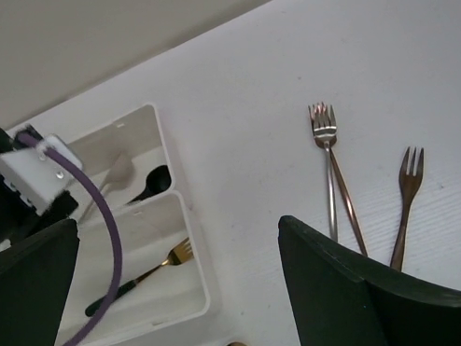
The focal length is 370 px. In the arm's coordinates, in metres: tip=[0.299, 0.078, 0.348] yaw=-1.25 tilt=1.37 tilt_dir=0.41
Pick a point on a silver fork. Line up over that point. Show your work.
Silver fork: pixel (327, 167)
Going straight down, the gripper lands at: (297, 314)
Error right in the image ~ 0.061 m
Error up in the image ~ 0.171 m
Image right, in the arm's axes = (cos(yaw), sin(yaw)) = (cos(-1.25), sin(-1.25)) = (0.315, -0.949)
Image up, in the arm's axes = (-sin(yaw), cos(yaw)) = (0.949, 0.315)
Move = error right * image right + error up * image up = 0.061 * (0.315, -0.949) + 0.171 * (0.949, 0.315) = (0.181, -0.004) m
New position = tip + move = (0.299, 0.078) + (0.181, -0.004) = (0.480, 0.074) m
Distance to move = sqrt(0.181**2 + (-0.004)**2) = 0.181 m
Lined up before moving (within 0.02 m)? 0.181 >= 0.02, so no
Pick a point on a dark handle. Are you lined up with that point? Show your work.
Dark handle: pixel (137, 278)
Going straight down, the gripper lands at: (297, 314)
Error right in the image ~ -0.201 m
Error up in the image ~ 0.055 m
Image right, in the arm's axes = (cos(yaw), sin(yaw)) = (cos(-1.25), sin(-1.25)) = (0.315, -0.949)
Image up, in the arm's axes = (-sin(yaw), cos(yaw)) = (0.949, 0.315)
Move = error right * image right + error up * image up = -0.201 * (0.315, -0.949) + 0.055 * (0.949, 0.315) = (-0.011, 0.208) m
New position = tip + move = (0.299, 0.078) + (-0.011, 0.208) = (0.288, 0.286) m
Distance to move = sqrt((-0.011)**2 + 0.208**2) = 0.208 m
Lined up (within 0.02 m)? 0.208 >= 0.02, so no
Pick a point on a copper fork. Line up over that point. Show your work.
Copper fork: pixel (405, 194)
Going straight down, the gripper lands at: (297, 314)
Error right in the image ~ 0.138 m
Error up in the image ~ 0.122 m
Image right, in the arm's axes = (cos(yaw), sin(yaw)) = (cos(-1.25), sin(-1.25)) = (0.315, -0.949)
Image up, in the arm's axes = (-sin(yaw), cos(yaw)) = (0.949, 0.315)
Move = error right * image right + error up * image up = 0.138 * (0.315, -0.949) + 0.122 * (0.949, 0.315) = (0.159, -0.093) m
New position = tip + move = (0.299, 0.078) + (0.159, -0.093) = (0.458, -0.015) m
Distance to move = sqrt(0.159**2 + (-0.093)**2) = 0.184 m
Lined up before moving (within 0.02 m)? 0.184 >= 0.02, so no
